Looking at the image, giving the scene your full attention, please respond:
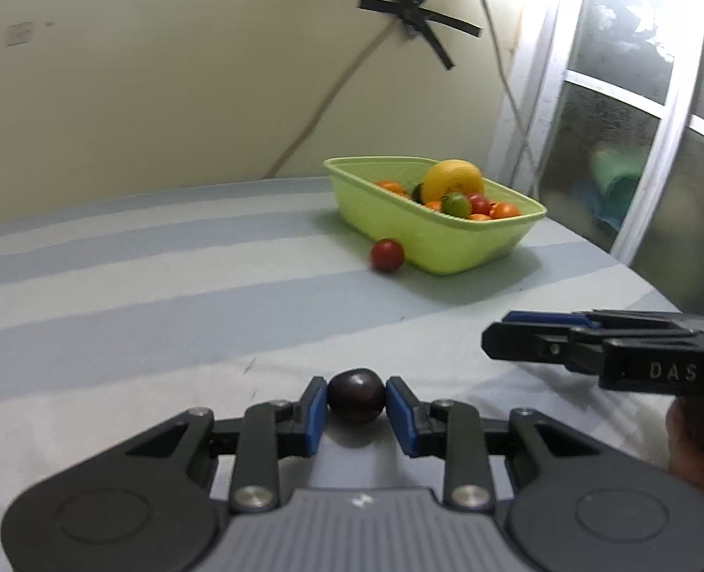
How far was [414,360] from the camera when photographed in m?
0.20

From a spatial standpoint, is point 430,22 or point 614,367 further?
point 430,22

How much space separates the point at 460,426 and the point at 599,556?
5.5 cm

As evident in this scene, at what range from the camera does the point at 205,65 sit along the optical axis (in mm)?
347

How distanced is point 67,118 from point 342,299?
373 mm

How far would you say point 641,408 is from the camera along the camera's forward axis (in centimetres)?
18.6

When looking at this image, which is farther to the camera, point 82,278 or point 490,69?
point 490,69

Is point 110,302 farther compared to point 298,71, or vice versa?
point 298,71

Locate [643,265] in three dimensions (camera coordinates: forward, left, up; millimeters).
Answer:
(453, -466, 37)

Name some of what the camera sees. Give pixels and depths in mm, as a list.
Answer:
- small dark purple fruit [355, 395]: 142 mm
- yellow lemon [451, 179]: 345 mm
- green basket [451, 247]: 261 mm
- red fruit [387, 254]: 272 mm
- striped grey table [155, 307]: 205 mm

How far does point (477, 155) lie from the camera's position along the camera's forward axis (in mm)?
661

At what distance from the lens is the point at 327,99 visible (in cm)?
45.5

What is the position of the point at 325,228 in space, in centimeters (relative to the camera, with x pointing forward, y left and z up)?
(33.5, 2.4, 5.2)

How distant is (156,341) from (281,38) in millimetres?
385

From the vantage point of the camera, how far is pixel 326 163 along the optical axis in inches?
13.05

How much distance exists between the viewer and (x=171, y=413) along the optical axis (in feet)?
0.48

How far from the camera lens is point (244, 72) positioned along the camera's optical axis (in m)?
0.38

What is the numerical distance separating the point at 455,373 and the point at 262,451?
0.15 meters
